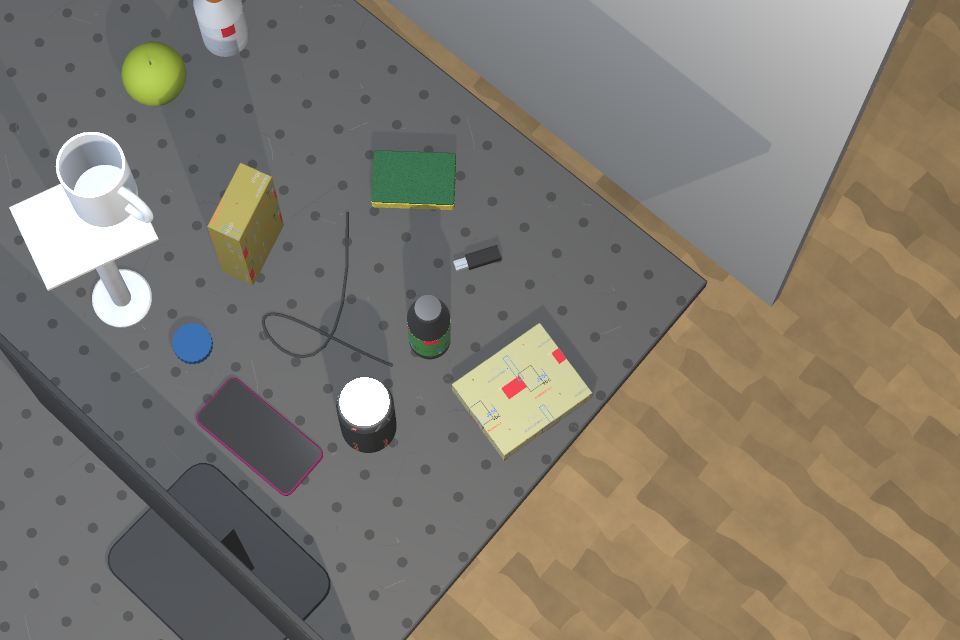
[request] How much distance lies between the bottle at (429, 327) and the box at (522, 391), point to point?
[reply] 0.5 ft
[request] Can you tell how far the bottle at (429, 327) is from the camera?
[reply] 9.5 ft
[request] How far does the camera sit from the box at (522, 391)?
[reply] 9.7 ft
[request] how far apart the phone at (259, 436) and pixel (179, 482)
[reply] 0.3 ft
